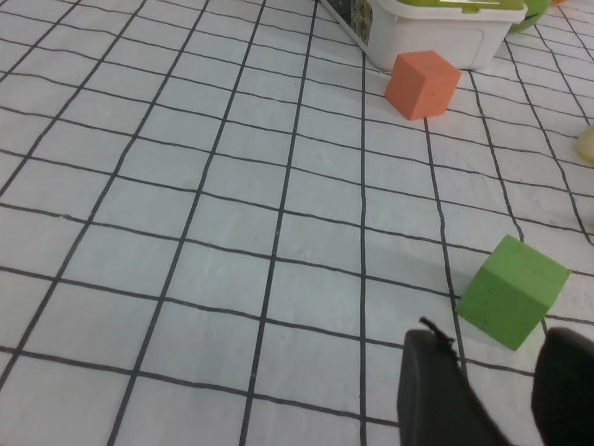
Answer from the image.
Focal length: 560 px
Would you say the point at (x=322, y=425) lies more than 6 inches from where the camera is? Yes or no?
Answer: yes
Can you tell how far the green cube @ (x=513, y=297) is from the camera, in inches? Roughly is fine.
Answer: 11 inches
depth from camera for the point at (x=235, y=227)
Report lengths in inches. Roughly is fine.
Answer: 12 inches
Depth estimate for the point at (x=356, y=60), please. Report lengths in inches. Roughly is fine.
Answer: 20 inches
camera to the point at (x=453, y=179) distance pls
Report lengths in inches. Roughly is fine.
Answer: 15 inches
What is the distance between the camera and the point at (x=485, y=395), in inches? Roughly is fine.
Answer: 10 inches
